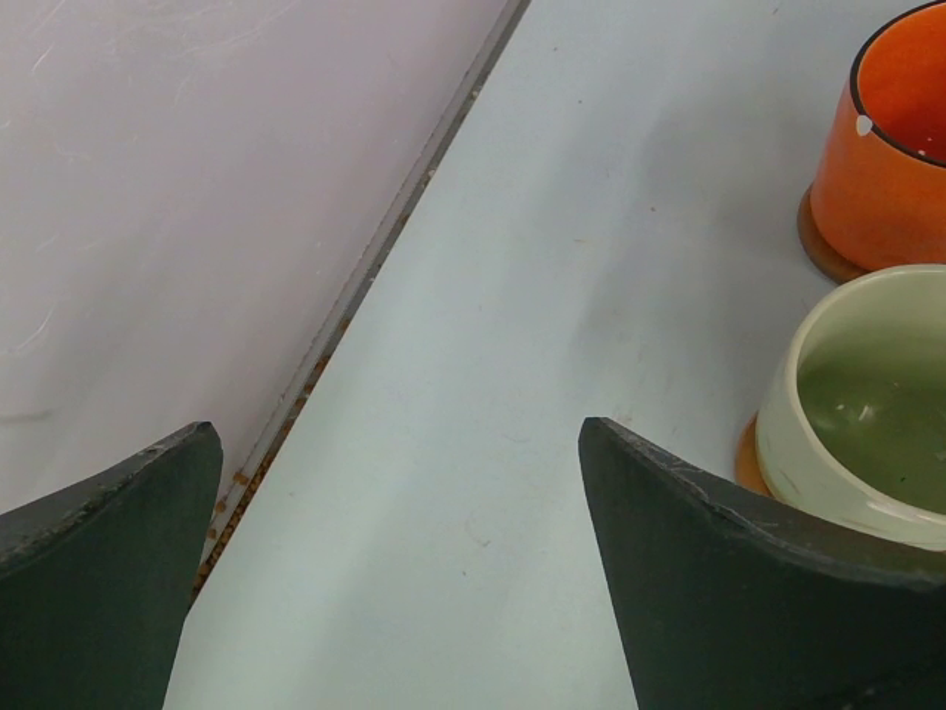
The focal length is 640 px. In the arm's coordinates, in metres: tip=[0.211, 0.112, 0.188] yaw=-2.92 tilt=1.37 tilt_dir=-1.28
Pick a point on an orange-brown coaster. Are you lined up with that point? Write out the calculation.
Orange-brown coaster: pixel (828, 259)
Going straight down, the gripper lands at: (522, 564)
Error right in the picture ≈ 0.163 m
Error up in the picture ≈ 0.133 m
Picture right, in the arm's axes = (cos(yaw), sin(yaw)) = (cos(-2.92), sin(-2.92)) = (-0.976, -0.220)
Picture up, in the arm's axes = (-sin(yaw), cos(yaw)) = (0.220, -0.976)
Move = error right · picture right + error up · picture up = 0.163 · (-0.976, -0.220) + 0.133 · (0.220, -0.976) = (-0.130, -0.166) m
Target = tip + move = (0.211, 0.112) + (-0.130, -0.166) = (0.081, -0.054) m
Distance to move = √((-0.130)² + (-0.166)²) = 0.211 m
Lined up (within 0.02 m)? 0.211 ≥ 0.02, so no
